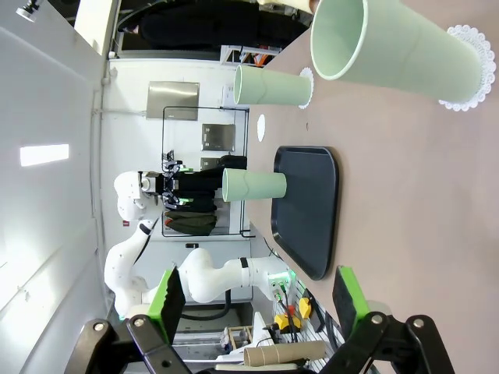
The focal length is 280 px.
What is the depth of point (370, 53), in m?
0.161
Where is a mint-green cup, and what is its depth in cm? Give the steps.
Pixel: (242, 185)
Opposite edges: (254, 172), (254, 199)
Apparent size = 199 − 172 = 27 px
Physical size ≈ 6.7 cm
Depth = focal length × physical size ÷ apparent size = 280 × 6.7 ÷ 27 = 69.5 cm
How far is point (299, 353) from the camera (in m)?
0.761
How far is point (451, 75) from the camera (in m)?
0.184
